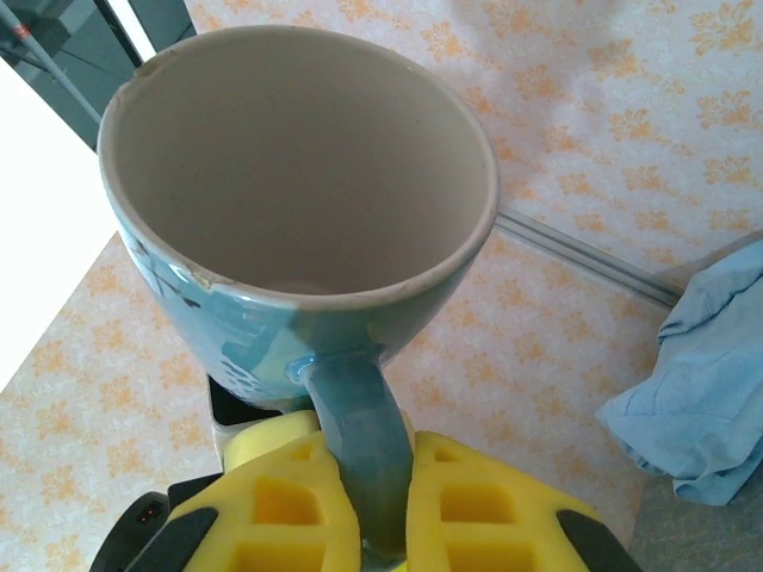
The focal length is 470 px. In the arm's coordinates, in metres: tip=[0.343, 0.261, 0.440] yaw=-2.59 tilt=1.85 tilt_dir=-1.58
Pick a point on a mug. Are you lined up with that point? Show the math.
Mug: pixel (299, 179)
Where the gripper would land if lowered vertically: (388, 457)
Offset right in the image ≈ 0.055 m, ignoring height (the point only appears left of the landing spot because of the viewpoint)
Offset up in the image ≈ 0.043 m
Image right, in the arm's axes = (cos(yaw), sin(yaw)) = (cos(-2.59), sin(-2.59)) = (-0.852, -0.524)
Image up, in the arm's axes = (-sin(yaw), cos(yaw)) = (0.524, -0.852)
Move = offset right × image right + offset up × image up = 0.055 × (-0.852, -0.524) + 0.043 × (0.524, -0.852) = (-0.024, -0.065) m
Target = tip + move = (0.343, 0.261) + (-0.024, -0.065) = (0.319, 0.196) m
Distance to move = √((-0.024)² + (-0.065)²) = 0.069 m
Lined up (within 0.02 m)? 0.069 ≥ 0.02, so no
